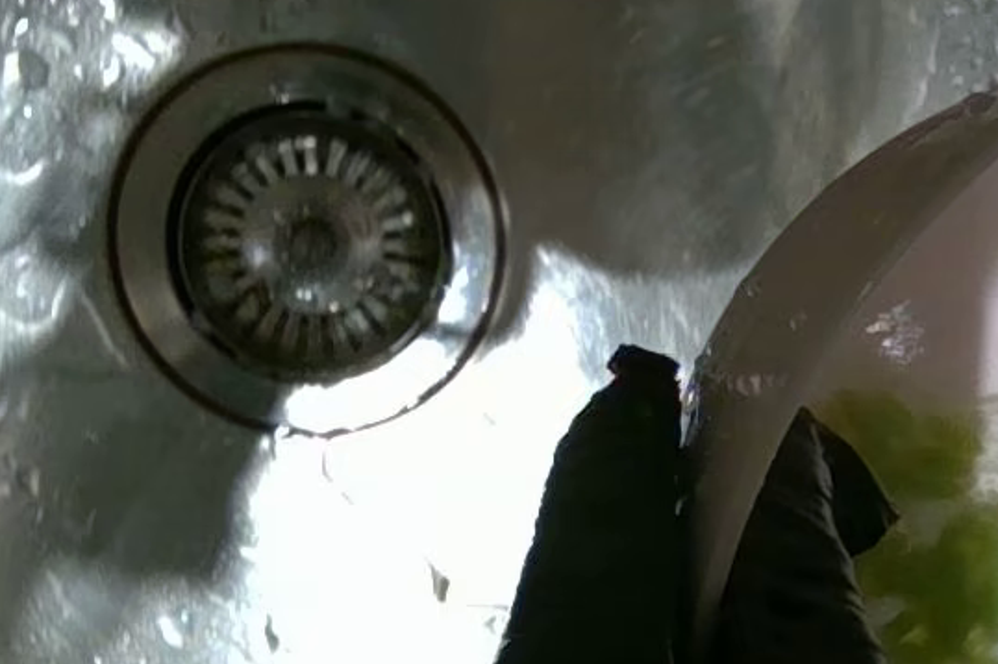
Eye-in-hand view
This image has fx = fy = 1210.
I'd like to know the width of the drain at pixel (304, 206). Roughly is fine.
Answer:
11cm.
